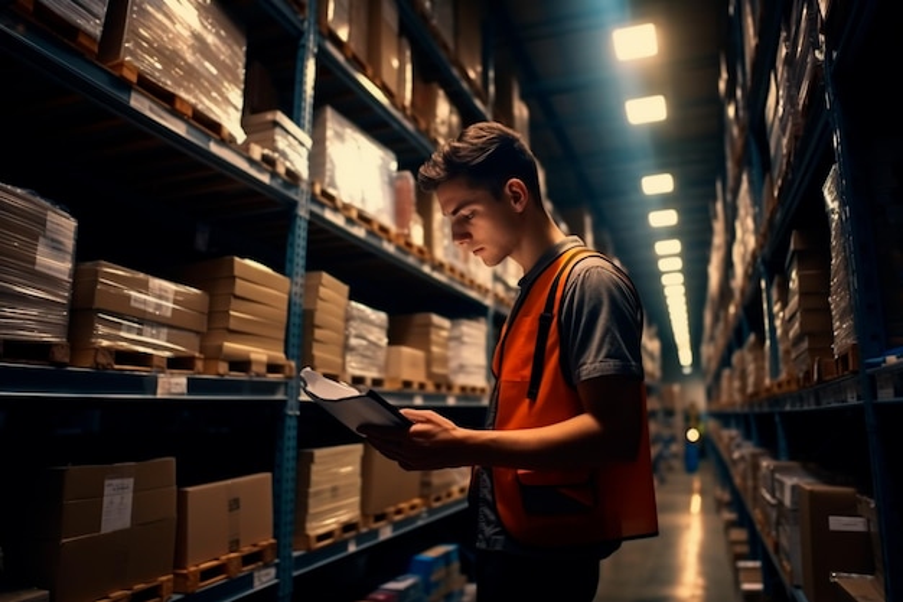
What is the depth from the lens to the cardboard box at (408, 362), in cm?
413.7
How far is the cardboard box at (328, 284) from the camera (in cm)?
335.0
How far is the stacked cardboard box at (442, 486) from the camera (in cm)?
464.8
